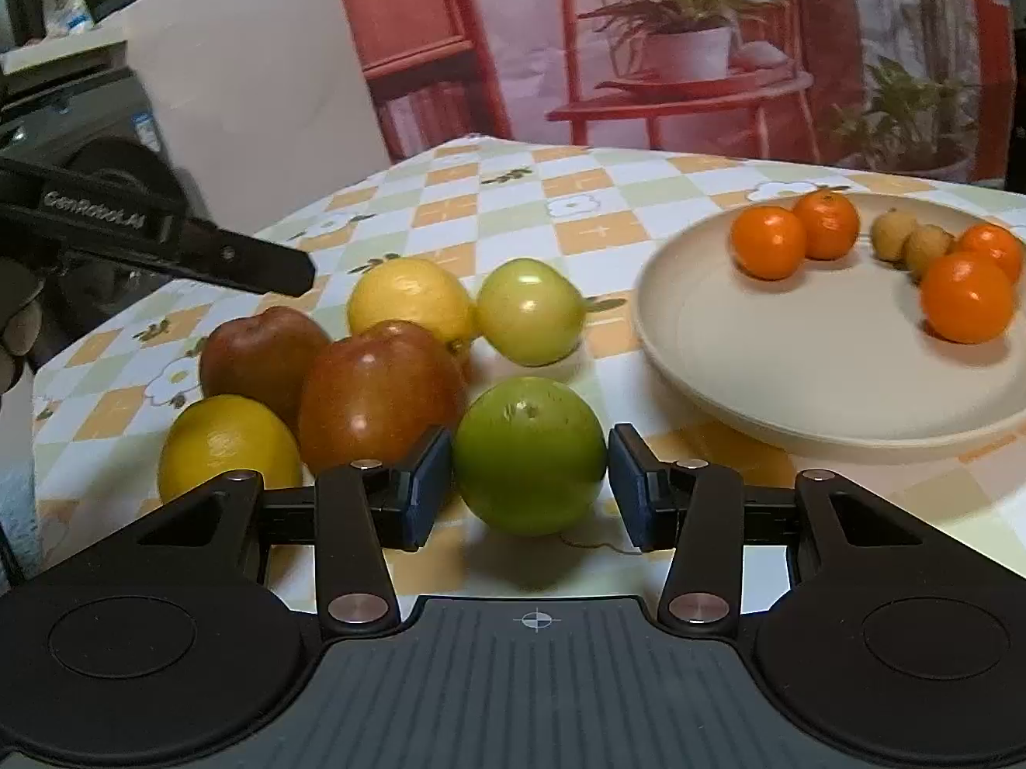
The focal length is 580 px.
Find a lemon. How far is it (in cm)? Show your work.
Position in the image: (416, 290)
Opposite edges: (354, 288), (474, 315)
Span in pixels = sqrt((474 - 354)^2 + (315 - 288)^2) = 123 px
True span ≈ 5.5 cm
Distance = focal length * true span / span in pixels = 580 * 5.5 / 123 = 25.9 cm
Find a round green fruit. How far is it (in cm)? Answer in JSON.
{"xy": [528, 445], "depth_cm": 12.7}
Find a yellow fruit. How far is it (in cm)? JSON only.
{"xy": [217, 434], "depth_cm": 17.2}
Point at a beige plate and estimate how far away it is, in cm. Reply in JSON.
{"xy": [821, 361], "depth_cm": 20.8}
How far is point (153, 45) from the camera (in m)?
1.073
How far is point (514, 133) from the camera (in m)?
0.910
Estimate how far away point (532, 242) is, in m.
0.378
